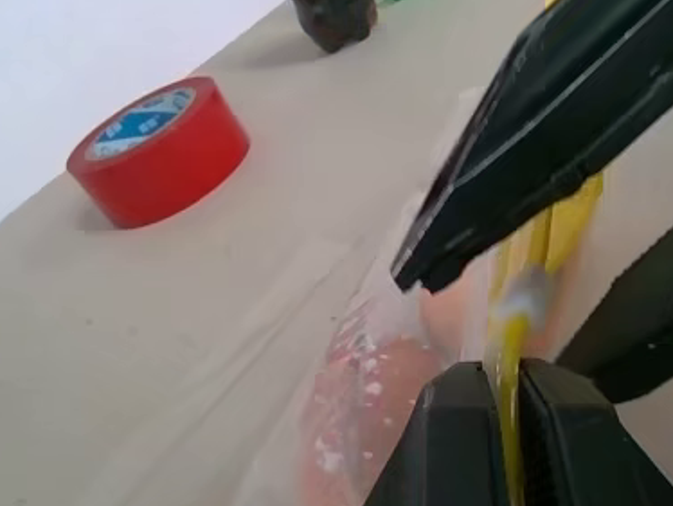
Query: Of the spot at pixel (240, 166) and the spot at pixel (546, 159), is the latter farther from the camera?
A) No
B) Yes
Result: A
Query: in the picture how much farther away the spot at pixel (112, 346) is than the spot at pixel (427, 436)
A) 576 mm
B) 287 mm
Result: B
Query: Report the point-to-point distance between the spot at pixel (427, 436) and the spot at pixel (589, 137).
A) 30 mm
B) 45 mm
Result: B
Query: How far off is the spot at pixel (240, 166) from the spot at pixel (112, 346)?
A) 93 mm
B) 158 mm
Result: B
